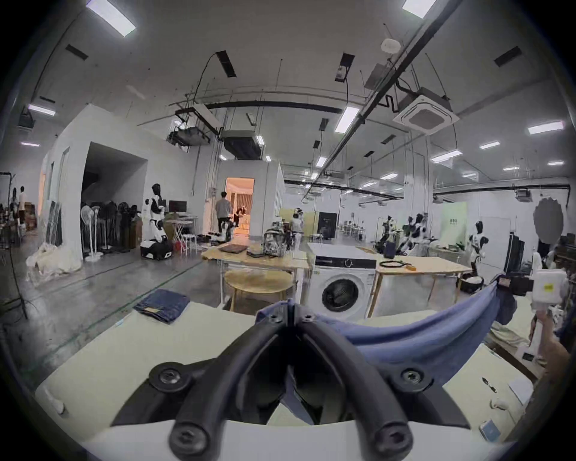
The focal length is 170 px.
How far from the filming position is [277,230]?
5.573 feet

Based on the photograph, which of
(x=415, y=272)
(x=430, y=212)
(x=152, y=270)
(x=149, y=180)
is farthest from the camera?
(x=430, y=212)

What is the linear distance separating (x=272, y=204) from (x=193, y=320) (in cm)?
585.3

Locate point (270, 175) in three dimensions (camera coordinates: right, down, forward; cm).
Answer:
(-68.2, -213.8, 628.9)

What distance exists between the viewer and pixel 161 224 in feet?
10.023

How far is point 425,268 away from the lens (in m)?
1.526

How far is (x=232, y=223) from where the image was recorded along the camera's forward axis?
3644mm

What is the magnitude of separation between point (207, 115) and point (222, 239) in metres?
3.092

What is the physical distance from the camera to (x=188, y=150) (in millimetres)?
5299

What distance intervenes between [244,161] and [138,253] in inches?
192.63

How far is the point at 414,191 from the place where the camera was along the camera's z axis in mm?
5468

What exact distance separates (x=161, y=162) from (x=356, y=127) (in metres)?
5.655

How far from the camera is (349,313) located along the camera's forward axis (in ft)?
4.826

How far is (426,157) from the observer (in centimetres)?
517.4

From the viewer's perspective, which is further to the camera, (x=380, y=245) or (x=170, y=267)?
(x=380, y=245)

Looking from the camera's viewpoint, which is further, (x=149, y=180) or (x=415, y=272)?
(x=149, y=180)

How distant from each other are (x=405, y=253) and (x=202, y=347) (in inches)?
195.01

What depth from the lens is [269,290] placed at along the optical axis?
159.0 cm

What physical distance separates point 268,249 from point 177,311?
1042 mm

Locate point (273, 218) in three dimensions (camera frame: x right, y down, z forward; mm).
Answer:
(-552, -495, 6450)

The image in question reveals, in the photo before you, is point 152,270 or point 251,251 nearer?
point 251,251

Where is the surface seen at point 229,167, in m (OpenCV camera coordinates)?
(-2.304, -2.519, 6.179)

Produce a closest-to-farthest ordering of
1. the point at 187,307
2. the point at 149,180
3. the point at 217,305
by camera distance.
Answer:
1. the point at 187,307
2. the point at 217,305
3. the point at 149,180
